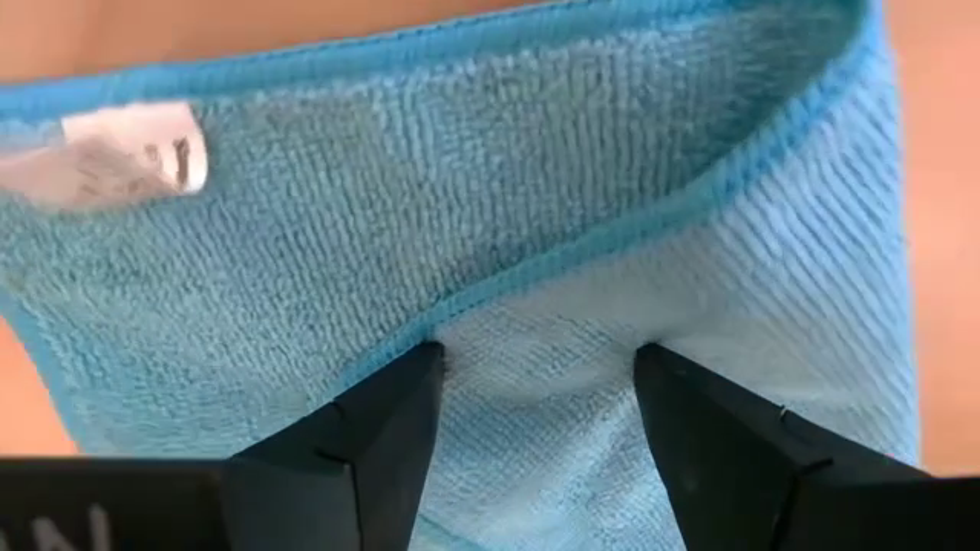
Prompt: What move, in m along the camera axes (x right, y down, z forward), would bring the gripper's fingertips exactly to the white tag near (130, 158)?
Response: (-0.074, -0.040, -0.023)

